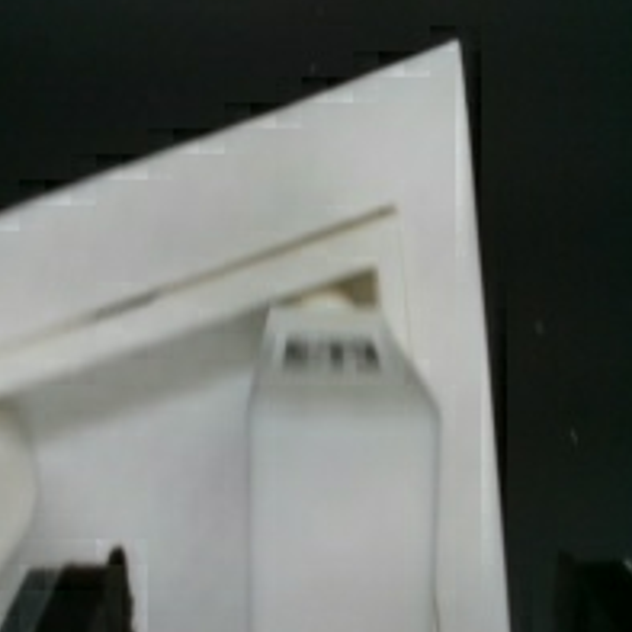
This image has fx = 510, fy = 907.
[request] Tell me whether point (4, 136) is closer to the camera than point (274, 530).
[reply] No
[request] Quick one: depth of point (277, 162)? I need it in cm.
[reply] 13.6 centimetres
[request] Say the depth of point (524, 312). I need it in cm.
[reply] 17.1 centimetres
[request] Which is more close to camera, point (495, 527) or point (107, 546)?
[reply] Point (495, 527)
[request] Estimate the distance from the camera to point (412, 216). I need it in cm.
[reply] 13.8 centimetres
